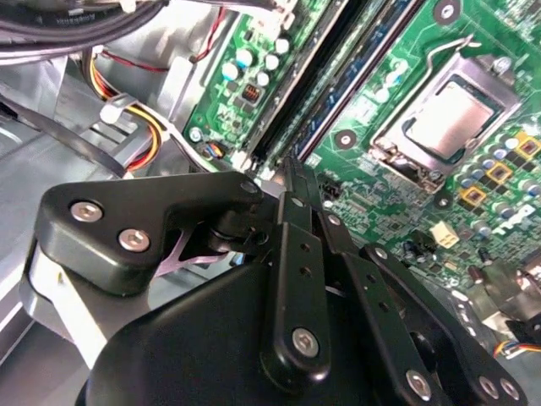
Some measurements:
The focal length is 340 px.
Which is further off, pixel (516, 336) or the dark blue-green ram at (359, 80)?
Pixel (516, 336)
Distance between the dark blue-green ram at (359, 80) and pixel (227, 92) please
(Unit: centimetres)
6.8 cm
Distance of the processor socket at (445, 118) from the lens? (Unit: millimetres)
173 mm
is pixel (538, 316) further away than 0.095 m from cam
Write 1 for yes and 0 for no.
1
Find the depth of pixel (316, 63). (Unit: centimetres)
16.2 cm
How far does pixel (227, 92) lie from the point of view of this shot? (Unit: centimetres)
17.9 cm
